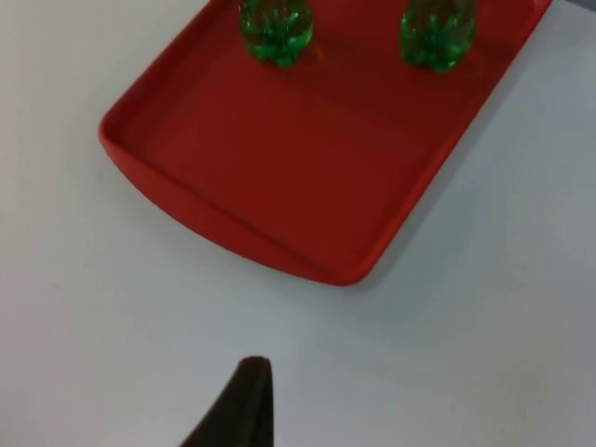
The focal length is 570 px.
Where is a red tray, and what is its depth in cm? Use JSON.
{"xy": [299, 167], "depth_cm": 45.5}
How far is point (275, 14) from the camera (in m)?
0.46
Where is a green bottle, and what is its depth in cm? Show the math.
Location: (276, 27)
Edges: (242, 33), (312, 33)
Apparent size = 312 − 242 = 70 px
Actual size ≈ 5.9 cm
Distance = focal length × actual size ÷ apparent size = 570 × 5.9 ÷ 70 = 48.0 cm
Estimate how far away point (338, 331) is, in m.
0.40
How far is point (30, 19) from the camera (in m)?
0.54
